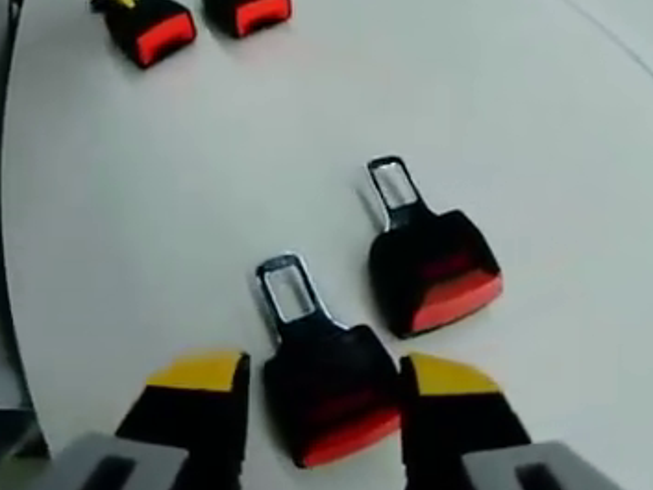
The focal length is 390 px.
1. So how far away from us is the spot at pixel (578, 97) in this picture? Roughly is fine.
That's 25 centimetres.
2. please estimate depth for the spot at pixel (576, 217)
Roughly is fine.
Maybe 20 centimetres.
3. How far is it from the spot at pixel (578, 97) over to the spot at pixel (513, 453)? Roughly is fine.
It comes to 29 centimetres.
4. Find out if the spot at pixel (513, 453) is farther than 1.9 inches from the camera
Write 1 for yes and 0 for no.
1
